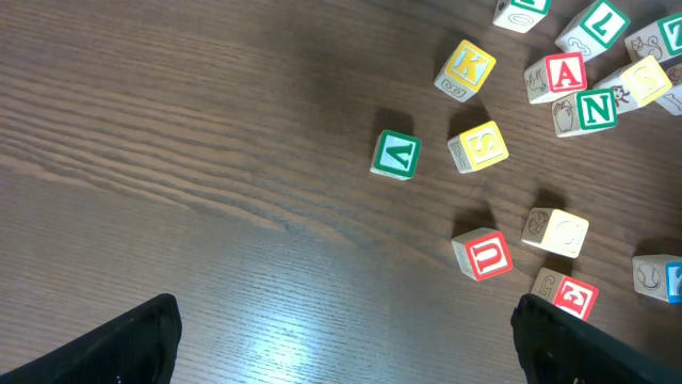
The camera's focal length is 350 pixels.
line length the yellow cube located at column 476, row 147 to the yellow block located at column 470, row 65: 6 cm
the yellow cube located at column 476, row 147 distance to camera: 26 cm
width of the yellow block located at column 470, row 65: 3 cm
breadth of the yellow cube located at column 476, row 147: 4 cm
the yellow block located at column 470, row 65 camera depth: 26 cm
